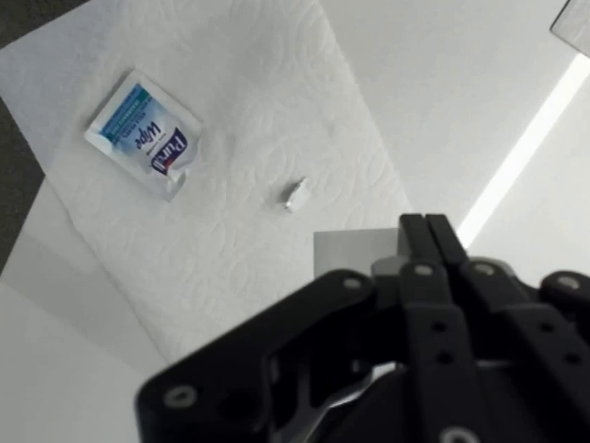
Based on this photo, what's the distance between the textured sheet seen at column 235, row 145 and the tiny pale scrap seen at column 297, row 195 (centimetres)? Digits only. 4.6
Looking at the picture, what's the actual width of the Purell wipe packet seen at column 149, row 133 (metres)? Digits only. 0.055
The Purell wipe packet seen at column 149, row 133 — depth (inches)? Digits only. 11.0
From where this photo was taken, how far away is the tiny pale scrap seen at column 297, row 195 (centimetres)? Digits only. 29.6
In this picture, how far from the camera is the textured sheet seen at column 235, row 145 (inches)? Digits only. 11.3
